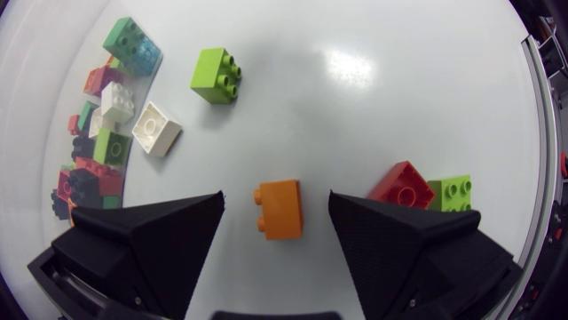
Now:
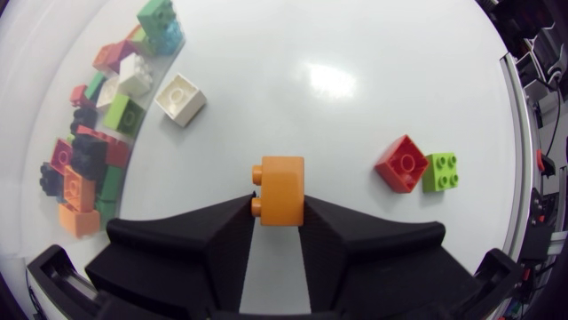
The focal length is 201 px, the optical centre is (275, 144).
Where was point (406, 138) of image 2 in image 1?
[407, 165]
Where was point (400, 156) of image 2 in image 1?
[398, 190]
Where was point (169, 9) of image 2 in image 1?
[133, 31]
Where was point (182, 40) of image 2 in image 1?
[159, 56]
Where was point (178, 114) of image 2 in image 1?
[152, 147]
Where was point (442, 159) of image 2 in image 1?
[453, 187]
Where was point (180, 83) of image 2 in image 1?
[152, 112]
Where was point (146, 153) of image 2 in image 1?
[136, 180]
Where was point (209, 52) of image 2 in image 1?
[184, 68]
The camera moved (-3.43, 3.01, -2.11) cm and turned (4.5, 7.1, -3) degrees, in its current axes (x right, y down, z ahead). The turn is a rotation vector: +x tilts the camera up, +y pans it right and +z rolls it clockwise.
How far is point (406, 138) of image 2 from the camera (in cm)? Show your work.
In image 1: (407, 165)
Lens distortion: too large to triangulate
Estimated depth ≈ 12.9 cm
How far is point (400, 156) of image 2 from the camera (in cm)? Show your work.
In image 1: (398, 190)
Lens distortion: too large to triangulate
Estimated depth ≈ 12.9 cm
